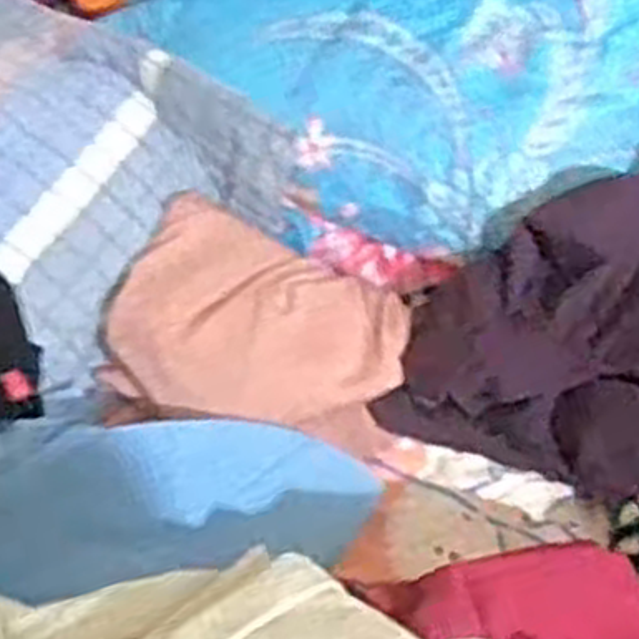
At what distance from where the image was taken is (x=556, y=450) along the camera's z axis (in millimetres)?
925

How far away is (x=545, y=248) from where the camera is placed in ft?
2.951

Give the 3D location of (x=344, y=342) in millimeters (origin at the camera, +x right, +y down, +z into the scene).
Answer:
(19, 16, 935)

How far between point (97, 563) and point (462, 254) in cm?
34.0

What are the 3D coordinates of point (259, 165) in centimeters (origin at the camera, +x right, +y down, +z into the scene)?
(-4.7, -12.2, 98.5)

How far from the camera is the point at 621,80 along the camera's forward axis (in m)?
0.933

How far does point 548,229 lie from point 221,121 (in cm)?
27.5

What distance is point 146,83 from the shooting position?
3.316ft

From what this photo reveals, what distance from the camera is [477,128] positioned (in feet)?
3.073

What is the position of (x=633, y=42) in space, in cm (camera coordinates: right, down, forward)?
(24.4, -21.5, 94.0)

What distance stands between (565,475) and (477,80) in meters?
0.306

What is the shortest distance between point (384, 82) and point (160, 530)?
1.208 feet

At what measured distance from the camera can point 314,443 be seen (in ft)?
2.973

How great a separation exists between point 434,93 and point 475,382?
22.3 cm

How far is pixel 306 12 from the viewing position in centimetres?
100.5

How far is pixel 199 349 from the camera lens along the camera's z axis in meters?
0.929

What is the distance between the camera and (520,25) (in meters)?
0.951

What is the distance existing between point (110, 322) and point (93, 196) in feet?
0.324
